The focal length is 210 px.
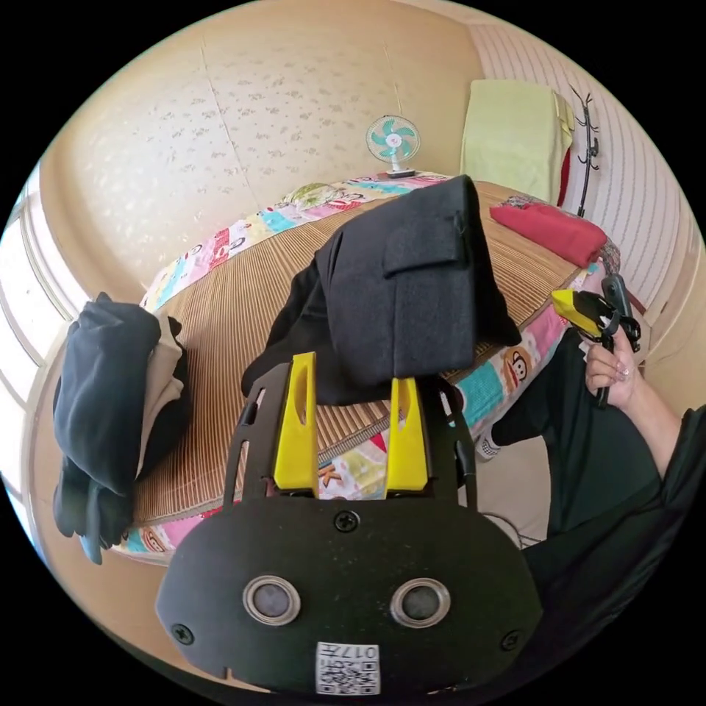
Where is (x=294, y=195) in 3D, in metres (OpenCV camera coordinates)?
(-0.387, -1.018, 1.013)

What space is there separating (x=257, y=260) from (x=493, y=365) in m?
0.705

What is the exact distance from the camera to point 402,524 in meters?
0.045

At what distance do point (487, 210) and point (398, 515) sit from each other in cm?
91.3

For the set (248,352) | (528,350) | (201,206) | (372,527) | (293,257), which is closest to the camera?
(372,527)

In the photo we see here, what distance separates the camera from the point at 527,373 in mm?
241

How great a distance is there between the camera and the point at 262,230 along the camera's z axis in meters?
0.813

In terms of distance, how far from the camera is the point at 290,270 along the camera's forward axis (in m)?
0.498

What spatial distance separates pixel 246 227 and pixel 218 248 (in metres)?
0.215

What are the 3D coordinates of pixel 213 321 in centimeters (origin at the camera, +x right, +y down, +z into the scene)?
(-36.8, -9.8, 45.5)

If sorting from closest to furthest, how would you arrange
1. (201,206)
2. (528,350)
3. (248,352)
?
(528,350) < (248,352) < (201,206)

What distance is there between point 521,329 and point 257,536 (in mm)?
372

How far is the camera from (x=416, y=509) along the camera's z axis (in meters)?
0.048

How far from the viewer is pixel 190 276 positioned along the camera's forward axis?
72.5 centimetres

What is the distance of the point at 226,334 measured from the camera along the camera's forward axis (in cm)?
40.6

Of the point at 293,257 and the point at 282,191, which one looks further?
the point at 282,191

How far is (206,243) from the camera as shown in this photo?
102.8 centimetres

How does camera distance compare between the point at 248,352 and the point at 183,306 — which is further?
the point at 183,306

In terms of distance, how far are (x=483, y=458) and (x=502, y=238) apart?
675mm

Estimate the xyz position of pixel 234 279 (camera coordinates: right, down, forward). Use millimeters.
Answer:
(-385, -254, 560)

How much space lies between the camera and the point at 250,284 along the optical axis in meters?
0.510

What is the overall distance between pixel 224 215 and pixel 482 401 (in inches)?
65.83
